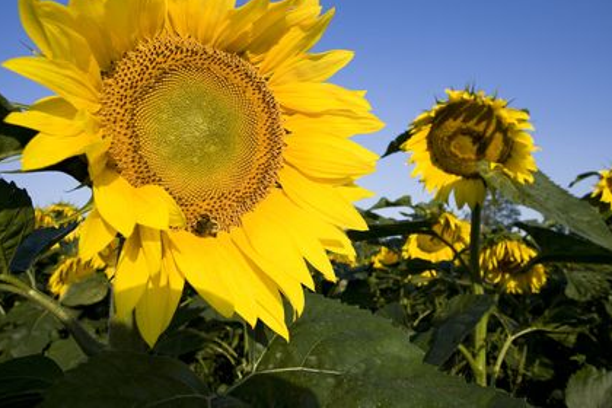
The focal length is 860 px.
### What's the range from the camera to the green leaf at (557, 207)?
1.6 meters

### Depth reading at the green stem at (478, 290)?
1.9 meters

